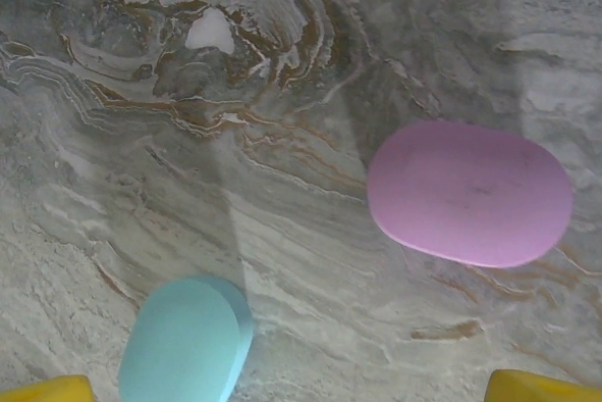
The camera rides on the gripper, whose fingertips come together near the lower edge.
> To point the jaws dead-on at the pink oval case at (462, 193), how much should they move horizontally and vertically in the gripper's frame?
Right by 5.1 cm; up by 3.5 cm.
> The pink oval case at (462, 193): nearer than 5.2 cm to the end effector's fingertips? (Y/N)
N.
